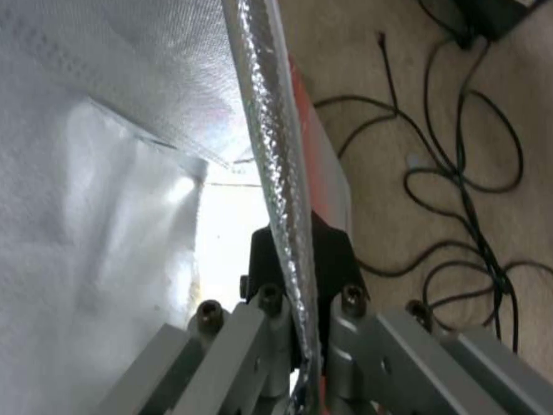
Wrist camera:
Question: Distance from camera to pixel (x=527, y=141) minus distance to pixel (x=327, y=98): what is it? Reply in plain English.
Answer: 9.0 centimeters more distance.

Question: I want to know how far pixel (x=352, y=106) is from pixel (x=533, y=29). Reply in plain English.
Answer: Estimated: 58.7 centimeters.

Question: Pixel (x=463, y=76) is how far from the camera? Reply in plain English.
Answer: It's about 69.9 centimeters away.

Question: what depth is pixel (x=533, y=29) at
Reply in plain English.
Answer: Maybe 79.9 centimeters.

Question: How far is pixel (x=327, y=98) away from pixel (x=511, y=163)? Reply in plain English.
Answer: 42.0 centimeters or so.

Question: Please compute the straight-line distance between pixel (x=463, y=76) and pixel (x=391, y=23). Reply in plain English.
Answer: My estimate is 18.8 centimeters.

